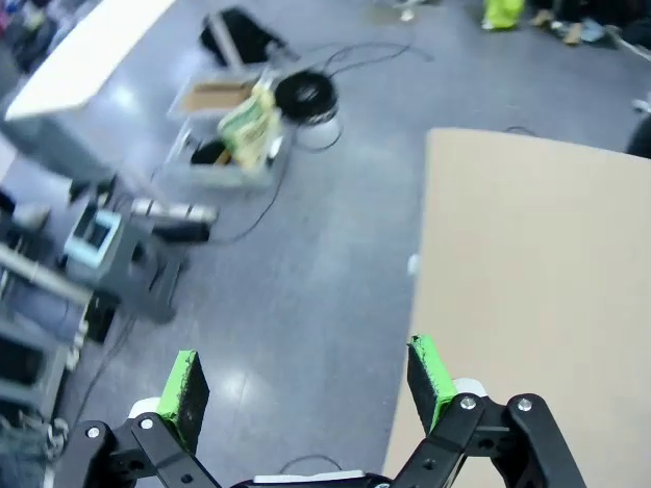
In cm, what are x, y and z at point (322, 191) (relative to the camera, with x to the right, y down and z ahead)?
(-1.4, -23.2, 167.2)

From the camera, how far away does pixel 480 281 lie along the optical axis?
436 millimetres

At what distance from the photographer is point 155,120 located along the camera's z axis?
7.332 ft

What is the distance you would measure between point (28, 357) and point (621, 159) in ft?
8.06

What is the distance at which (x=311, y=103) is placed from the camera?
6.219 feet

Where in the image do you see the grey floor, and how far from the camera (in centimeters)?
(303,256), 155.7 centimeters

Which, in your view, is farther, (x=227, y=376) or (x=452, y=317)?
(x=227, y=376)

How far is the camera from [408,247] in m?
1.47

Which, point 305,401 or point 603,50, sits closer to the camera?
point 305,401

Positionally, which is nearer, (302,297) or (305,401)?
(305,401)

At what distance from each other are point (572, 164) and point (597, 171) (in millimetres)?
44

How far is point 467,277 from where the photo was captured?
1.450 feet

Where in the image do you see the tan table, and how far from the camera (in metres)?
[541,288], 0.415 metres

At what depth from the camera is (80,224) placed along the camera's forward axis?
1.29 meters

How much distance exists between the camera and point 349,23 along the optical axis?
88.17 inches

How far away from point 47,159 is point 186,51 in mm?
1466

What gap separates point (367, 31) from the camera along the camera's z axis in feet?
7.07

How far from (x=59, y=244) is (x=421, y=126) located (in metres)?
2.31

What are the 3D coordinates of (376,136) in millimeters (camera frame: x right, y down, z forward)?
(243, -511, 1741)
